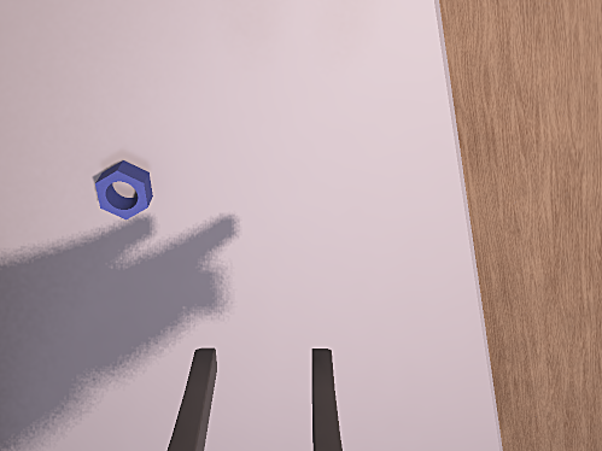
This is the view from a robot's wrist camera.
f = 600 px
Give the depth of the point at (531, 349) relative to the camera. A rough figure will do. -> Its depth is about 149 centimetres.
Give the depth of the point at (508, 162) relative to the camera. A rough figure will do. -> Its depth is about 123 centimetres.
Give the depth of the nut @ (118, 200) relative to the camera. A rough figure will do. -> Its depth is about 25 centimetres.
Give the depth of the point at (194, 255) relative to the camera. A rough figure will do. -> Its depth is about 27 centimetres.
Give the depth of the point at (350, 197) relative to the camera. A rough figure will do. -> Its depth is about 25 centimetres.
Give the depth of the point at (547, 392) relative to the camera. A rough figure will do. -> Its depth is about 157 centimetres.
